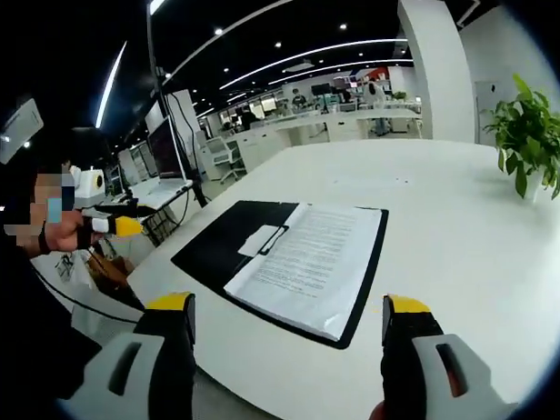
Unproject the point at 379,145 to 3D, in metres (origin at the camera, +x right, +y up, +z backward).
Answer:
(0.519, 0.345, -0.875)

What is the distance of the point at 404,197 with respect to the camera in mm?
419

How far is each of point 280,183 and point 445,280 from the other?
617mm

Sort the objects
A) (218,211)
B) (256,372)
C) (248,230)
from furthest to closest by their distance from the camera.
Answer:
1. (218,211)
2. (248,230)
3. (256,372)

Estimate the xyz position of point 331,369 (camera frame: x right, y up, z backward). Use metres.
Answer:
(0.059, -0.188, -0.163)

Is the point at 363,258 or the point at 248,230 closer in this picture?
the point at 363,258

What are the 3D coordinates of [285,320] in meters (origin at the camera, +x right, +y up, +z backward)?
(0.006, -0.154, -0.238)

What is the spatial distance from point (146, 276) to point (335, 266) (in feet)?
1.608

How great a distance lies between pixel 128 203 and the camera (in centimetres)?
28.7

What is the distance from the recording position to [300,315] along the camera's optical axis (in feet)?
0.769

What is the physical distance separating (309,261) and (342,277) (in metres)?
0.070

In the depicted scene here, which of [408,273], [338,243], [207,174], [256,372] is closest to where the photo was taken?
[256,372]

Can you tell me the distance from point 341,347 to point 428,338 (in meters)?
0.154

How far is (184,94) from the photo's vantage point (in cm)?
365.7

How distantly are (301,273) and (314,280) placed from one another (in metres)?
0.028

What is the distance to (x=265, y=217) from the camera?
0.521 m

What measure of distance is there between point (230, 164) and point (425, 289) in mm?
3696

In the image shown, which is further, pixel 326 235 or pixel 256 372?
pixel 326 235

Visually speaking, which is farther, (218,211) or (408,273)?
(218,211)

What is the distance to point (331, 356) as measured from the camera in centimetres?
17.8

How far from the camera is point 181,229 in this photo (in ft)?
2.020

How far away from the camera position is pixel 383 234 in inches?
13.16

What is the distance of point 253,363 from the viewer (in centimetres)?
19.3
